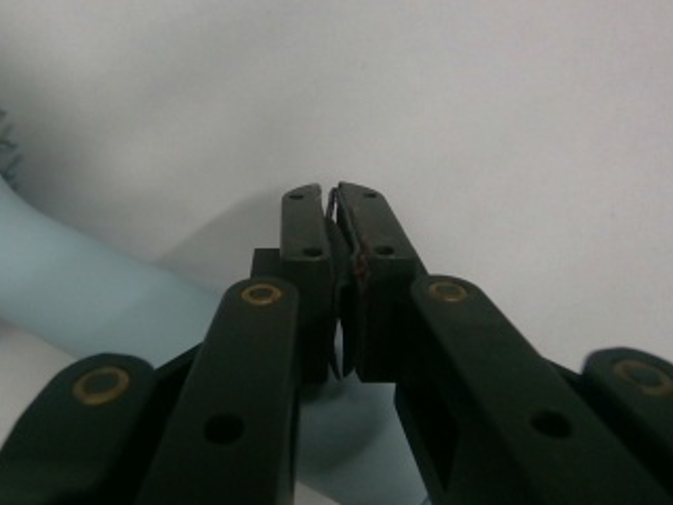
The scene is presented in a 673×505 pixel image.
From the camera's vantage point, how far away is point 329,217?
4.20 inches

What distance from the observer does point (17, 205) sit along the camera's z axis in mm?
91

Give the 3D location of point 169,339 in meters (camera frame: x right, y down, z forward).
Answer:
(-0.035, 0.018, 0.093)

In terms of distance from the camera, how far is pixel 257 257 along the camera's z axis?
89mm

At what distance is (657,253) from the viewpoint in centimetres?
12.7

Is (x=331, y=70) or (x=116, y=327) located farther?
(x=331, y=70)

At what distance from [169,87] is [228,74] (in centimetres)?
1.5

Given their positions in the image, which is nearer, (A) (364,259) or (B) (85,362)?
(B) (85,362)

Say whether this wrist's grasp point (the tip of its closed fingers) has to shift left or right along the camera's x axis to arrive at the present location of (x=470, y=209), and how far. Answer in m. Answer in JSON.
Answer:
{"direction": "right", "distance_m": 0.037}

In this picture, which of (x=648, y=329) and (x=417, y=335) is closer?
(x=417, y=335)

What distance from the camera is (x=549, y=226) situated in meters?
0.123

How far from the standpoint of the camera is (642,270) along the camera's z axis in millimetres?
126

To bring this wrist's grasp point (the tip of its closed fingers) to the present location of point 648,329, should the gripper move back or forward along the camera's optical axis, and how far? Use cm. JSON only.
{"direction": "forward", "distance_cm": 1.8}

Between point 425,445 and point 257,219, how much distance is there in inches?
2.53

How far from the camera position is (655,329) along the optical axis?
0.415ft

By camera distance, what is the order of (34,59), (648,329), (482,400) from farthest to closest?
1. (648,329)
2. (34,59)
3. (482,400)

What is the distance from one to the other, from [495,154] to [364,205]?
45 millimetres

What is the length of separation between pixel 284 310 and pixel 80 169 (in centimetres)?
7.1

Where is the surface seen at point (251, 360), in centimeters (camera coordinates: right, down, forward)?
(-1.1, 1.4, 6.0)

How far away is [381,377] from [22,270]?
0.079 metres

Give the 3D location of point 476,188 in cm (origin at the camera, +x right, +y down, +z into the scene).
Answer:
(3.6, -1.7, 12.0)

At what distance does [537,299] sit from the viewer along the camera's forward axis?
4.80 inches

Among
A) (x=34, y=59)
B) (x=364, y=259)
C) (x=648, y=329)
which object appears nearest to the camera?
(x=364, y=259)

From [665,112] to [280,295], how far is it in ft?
0.394

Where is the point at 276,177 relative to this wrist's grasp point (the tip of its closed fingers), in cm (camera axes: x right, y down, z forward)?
(-1.2, -1.4, 0.6)

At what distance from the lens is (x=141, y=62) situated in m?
0.109

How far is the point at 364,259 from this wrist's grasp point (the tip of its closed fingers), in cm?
2.8
